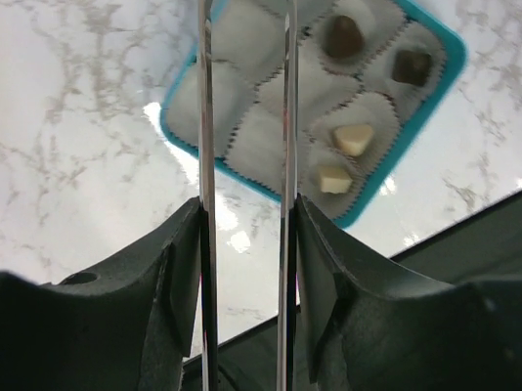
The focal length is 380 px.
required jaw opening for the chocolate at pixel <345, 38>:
34 millimeters
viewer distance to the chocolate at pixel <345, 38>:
317 millimeters
